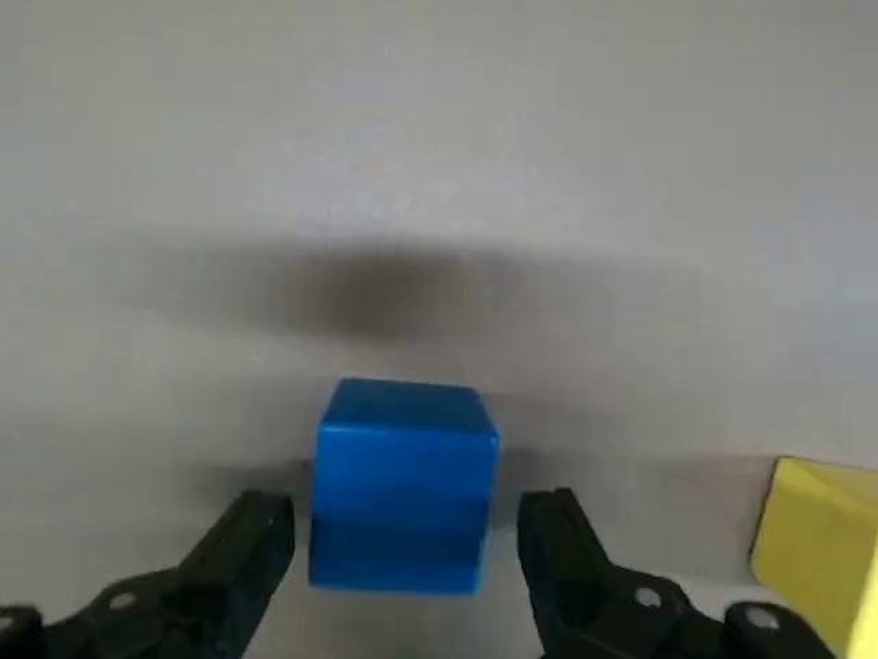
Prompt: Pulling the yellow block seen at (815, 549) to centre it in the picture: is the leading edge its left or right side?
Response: left

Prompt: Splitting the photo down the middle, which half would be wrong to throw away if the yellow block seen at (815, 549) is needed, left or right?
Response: right

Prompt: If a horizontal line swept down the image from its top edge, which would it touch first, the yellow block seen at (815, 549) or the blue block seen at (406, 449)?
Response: the blue block

